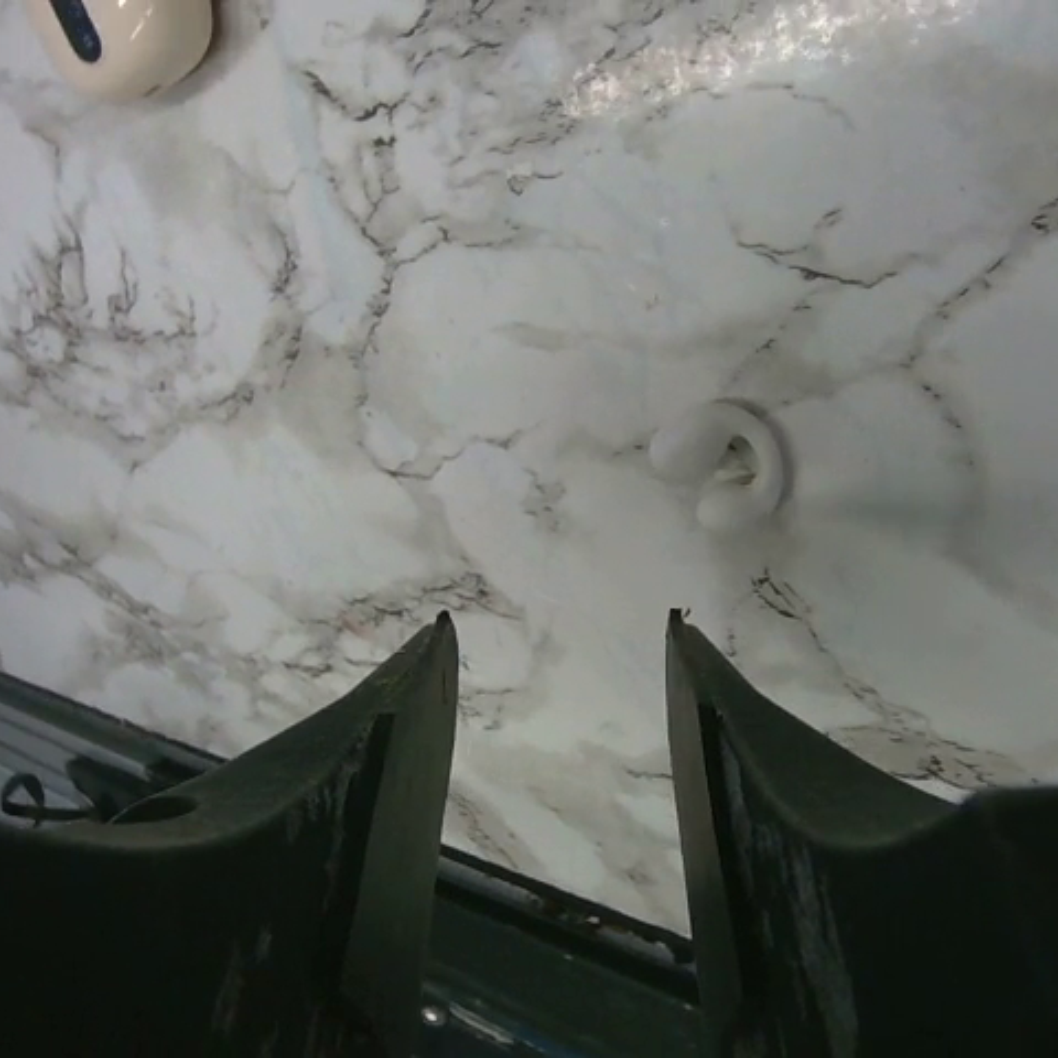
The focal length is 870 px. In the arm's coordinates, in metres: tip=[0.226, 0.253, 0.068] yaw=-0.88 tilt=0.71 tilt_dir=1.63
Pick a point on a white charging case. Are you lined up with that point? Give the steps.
White charging case: at (122, 49)
Where the gripper would land if lowered vertically: (708, 528)
Offset right in the picture ≈ -0.138 m
Offset up in the picture ≈ 0.095 m
Picture right, in the arm's axes = (cos(yaw), sin(yaw)) = (cos(-0.88), sin(-0.88)) = (0.637, -0.771)
Picture up, in the arm's axes = (-sin(yaw), cos(yaw)) = (0.771, 0.637)
Move = offset right * picture right + offset up * picture up = -0.138 * (0.637, -0.771) + 0.095 * (0.771, 0.637) = (-0.015, 0.167) m
Goal = tip + move = (0.226, 0.253) + (-0.015, 0.167) = (0.211, 0.420) m
Distance to move = sqrt((-0.015)^2 + 0.167^2) = 0.168 m
Lined up (within 0.02 m)? 0.168 >= 0.02, so no
